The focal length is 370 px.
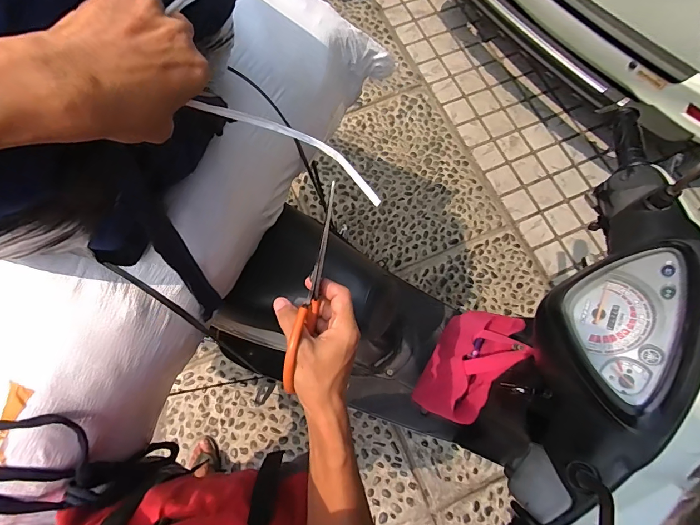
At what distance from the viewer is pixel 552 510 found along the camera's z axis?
344 millimetres

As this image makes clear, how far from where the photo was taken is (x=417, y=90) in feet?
6.12

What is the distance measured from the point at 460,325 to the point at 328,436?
2.147 feet

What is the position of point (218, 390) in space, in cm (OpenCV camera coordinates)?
(-48.3, 47.3, 137.4)

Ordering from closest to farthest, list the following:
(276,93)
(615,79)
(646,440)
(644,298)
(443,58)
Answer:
1. (646,440)
2. (644,298)
3. (276,93)
4. (615,79)
5. (443,58)

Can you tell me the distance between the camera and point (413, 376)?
3.607ft

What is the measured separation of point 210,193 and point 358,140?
1343 mm

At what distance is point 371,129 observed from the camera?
1763 millimetres

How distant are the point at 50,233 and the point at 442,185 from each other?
1543 mm

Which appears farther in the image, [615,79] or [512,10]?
[512,10]

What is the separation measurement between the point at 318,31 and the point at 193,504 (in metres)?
0.73

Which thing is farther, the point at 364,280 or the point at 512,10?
the point at 512,10

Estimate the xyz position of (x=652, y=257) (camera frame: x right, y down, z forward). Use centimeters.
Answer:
(32.3, -0.5, 39.9)

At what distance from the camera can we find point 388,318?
74.2cm

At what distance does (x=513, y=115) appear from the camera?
183.0 centimetres

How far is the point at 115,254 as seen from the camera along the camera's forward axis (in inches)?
16.31

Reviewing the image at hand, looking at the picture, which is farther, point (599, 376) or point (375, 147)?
point (375, 147)

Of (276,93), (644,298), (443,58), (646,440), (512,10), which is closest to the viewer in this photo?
(646,440)

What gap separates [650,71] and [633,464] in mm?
1511

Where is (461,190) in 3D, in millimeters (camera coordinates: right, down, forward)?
(497, -323, 1670)

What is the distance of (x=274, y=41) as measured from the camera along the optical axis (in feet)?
1.95

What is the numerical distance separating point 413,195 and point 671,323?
1344mm

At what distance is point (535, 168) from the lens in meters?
1.72
